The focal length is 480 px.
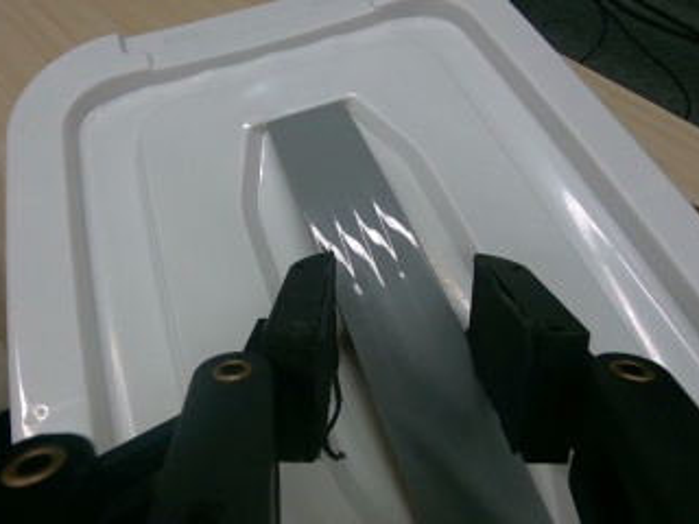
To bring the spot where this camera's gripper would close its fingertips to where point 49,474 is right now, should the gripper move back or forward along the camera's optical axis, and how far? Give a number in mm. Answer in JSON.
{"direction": "back", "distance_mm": 57}

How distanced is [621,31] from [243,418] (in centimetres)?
154.2

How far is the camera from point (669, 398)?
60 mm

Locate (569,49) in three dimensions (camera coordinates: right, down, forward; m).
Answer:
(0.577, -0.560, 1.222)

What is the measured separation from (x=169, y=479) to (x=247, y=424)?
0.010 m

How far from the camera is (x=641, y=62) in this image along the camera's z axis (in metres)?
1.192

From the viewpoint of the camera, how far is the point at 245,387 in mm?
66

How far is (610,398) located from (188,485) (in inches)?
2.05

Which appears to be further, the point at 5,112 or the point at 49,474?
the point at 5,112

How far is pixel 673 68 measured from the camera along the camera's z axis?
1181 millimetres

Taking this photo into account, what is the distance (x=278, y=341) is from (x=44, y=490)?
0.110ft

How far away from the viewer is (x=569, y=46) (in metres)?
1.228

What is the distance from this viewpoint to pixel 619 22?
1262 millimetres

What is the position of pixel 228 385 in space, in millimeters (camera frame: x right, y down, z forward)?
(-17, 17, 66)

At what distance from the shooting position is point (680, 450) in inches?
2.03

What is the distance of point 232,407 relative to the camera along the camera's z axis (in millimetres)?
62

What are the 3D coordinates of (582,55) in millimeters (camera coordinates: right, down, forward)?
(605, -538, 1210)

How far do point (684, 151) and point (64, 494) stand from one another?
0.361m

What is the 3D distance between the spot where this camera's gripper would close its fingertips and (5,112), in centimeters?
34.7

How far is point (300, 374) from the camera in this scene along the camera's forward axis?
73 mm
